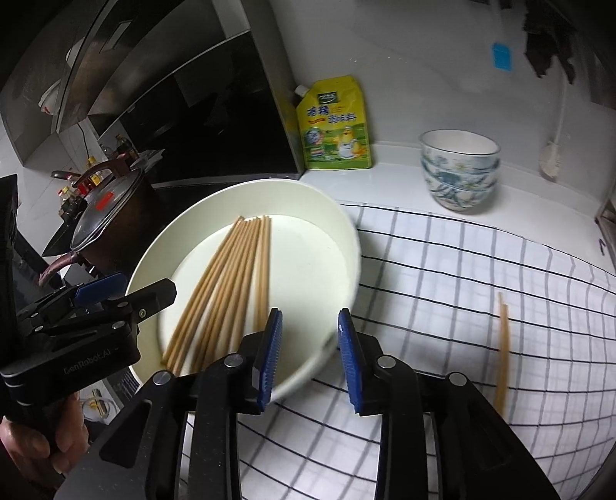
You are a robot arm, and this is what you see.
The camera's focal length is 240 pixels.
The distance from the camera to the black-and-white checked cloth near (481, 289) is 22.1 cm.
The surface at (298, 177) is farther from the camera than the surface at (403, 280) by 18.1 cm.
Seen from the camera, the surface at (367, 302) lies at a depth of 25.2 cm.
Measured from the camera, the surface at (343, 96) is 33.3 cm away.
